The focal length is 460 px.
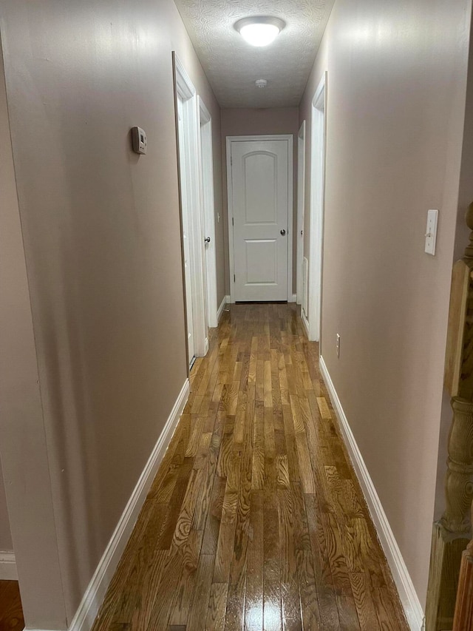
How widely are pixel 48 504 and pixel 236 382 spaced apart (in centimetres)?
218

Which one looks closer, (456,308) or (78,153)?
(456,308)

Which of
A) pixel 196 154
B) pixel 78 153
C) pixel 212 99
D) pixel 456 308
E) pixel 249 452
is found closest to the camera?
pixel 456 308

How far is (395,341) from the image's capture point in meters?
1.53

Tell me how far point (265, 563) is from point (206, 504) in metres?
0.41

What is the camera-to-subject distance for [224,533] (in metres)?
1.76

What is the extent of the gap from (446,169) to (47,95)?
985mm

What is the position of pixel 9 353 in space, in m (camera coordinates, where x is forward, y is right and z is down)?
(1.09, -0.54, 0.09)

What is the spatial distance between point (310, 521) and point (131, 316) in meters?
1.08

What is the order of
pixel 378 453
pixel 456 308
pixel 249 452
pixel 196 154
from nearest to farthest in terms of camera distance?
pixel 456 308 → pixel 378 453 → pixel 249 452 → pixel 196 154

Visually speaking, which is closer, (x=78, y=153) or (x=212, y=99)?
(x=78, y=153)

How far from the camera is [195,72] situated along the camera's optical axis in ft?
11.5

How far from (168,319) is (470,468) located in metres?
1.75

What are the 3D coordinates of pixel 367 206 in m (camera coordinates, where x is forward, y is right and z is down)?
(1.90, 0.54, -0.45)

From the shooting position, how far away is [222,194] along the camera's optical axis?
5668 millimetres

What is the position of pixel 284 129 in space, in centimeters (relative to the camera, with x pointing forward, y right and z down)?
(551, 58, -223)

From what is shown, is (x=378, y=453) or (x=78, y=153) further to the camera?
(x=378, y=453)

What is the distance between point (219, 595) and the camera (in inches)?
58.2

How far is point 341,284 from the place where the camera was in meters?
2.53

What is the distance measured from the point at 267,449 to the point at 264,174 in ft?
13.4

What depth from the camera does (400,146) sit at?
1459 millimetres

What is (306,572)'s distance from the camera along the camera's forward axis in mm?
1563

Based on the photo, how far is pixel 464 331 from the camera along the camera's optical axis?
98 centimetres
